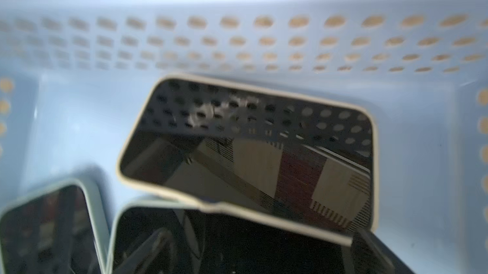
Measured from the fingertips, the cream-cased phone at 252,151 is 0.054m away.
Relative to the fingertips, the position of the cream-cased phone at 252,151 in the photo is higher.
